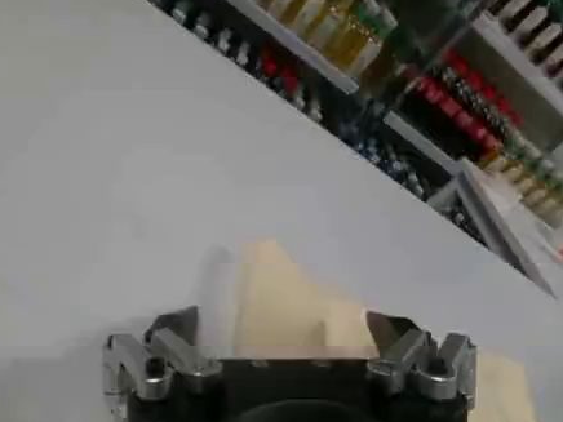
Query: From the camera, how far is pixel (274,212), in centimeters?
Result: 35.4 centimeters.
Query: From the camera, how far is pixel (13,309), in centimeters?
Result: 16.4 centimeters.
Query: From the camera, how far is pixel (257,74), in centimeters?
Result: 130.9 centimeters.
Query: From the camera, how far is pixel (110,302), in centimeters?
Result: 19.6 centimeters.
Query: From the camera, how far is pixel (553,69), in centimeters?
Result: 138.6 centimeters.
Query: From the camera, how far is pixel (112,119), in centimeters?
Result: 29.4 centimeters.
